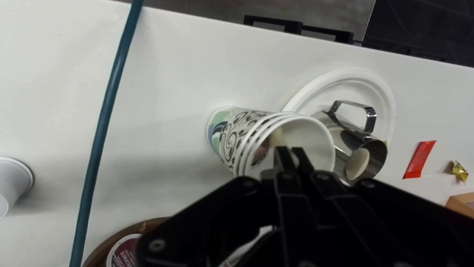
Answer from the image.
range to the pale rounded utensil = 28.9 cm.
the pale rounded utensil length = 3.6 cm.
